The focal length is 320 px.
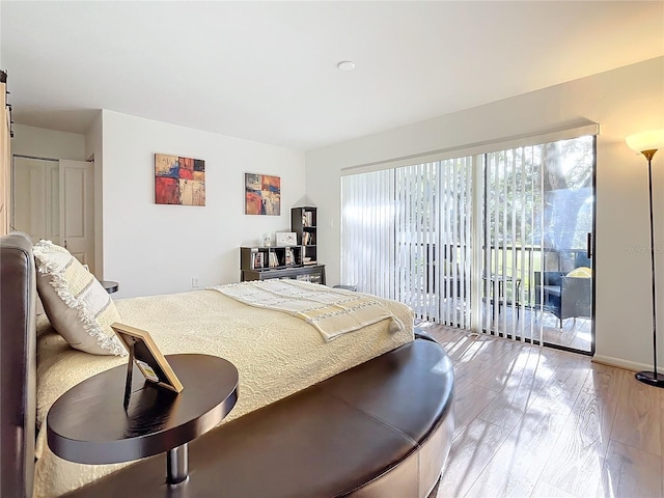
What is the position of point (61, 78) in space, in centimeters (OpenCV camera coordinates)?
(-245, -155, 292)

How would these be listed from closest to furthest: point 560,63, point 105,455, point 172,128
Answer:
point 105,455 < point 560,63 < point 172,128

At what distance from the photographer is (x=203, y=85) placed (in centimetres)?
306

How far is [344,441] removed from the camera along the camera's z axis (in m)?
1.14

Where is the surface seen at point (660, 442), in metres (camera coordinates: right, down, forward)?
(1.79, 1.06, 1.76)

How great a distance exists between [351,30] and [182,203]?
309 centimetres

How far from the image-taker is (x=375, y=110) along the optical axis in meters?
3.72

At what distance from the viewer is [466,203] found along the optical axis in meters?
3.75

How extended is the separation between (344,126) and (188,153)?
213 centimetres

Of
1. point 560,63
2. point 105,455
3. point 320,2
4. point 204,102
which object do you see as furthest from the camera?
point 204,102

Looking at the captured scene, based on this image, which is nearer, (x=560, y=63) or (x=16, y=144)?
(x=560, y=63)

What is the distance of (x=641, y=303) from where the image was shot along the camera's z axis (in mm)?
2744

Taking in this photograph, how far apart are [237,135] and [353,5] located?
10.2ft

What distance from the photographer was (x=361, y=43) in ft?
7.74

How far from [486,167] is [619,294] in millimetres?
1735

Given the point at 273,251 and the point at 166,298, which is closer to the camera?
the point at 166,298

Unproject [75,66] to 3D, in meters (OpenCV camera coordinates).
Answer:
(-2.16, -1.53, 2.71)

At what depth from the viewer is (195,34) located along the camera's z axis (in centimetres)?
226

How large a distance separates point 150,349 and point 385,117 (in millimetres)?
3820

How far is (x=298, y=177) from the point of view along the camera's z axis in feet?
18.5

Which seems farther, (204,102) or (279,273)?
(279,273)

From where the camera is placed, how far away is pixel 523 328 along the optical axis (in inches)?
133

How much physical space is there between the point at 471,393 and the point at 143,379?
2196 mm
